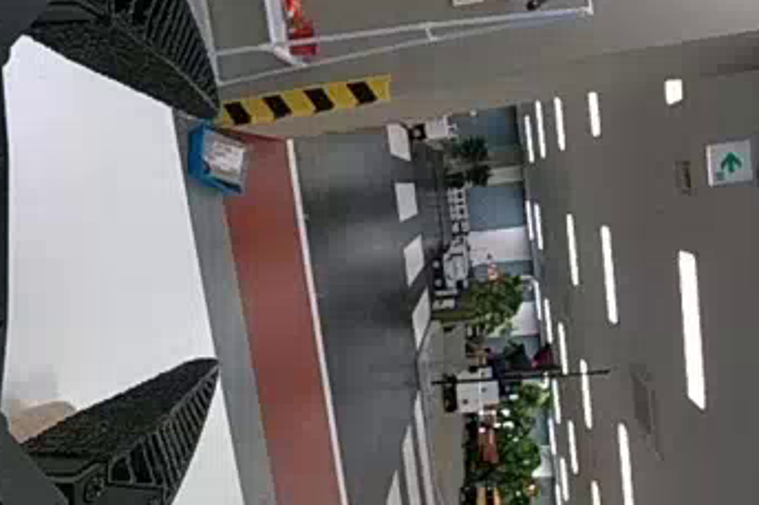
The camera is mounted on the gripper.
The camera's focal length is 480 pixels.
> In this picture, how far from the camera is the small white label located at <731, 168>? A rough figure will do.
2.7m
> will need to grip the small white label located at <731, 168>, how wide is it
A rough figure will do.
0.2m
